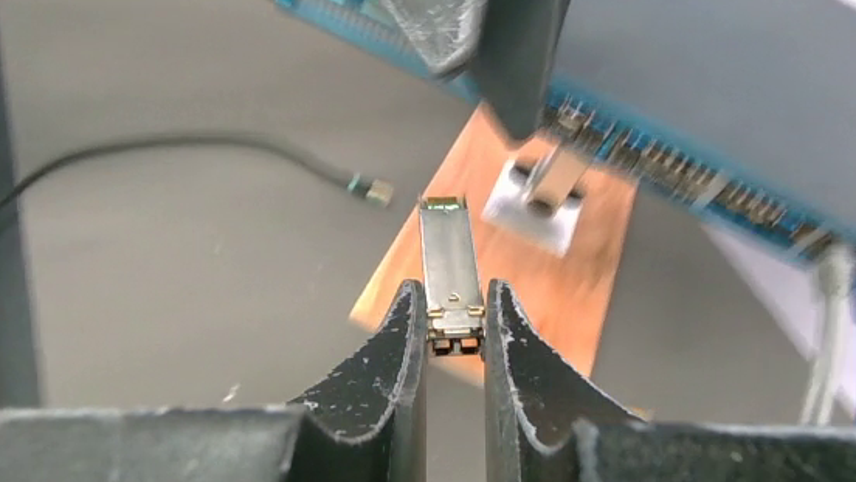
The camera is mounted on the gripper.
Prompt: If a depth cutoff kept only the closer of the plug and the silver module, would the plug be cut out?
Response: yes

Prompt: Would the switch port have to move leftward in the image to sit directly above or below the silver module?
Response: yes

Prompt: A person stands across from the camera looking straight at it. To that person, is the switch port on the left or right side of the plug?
Response: left

